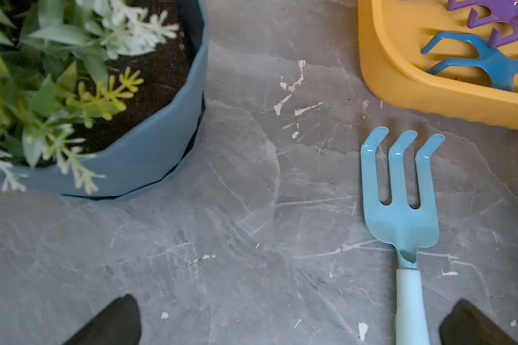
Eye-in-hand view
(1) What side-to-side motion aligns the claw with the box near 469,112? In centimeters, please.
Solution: 16 cm right
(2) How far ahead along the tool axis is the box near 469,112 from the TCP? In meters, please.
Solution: 0.19 m
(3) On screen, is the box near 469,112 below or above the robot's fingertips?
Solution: above
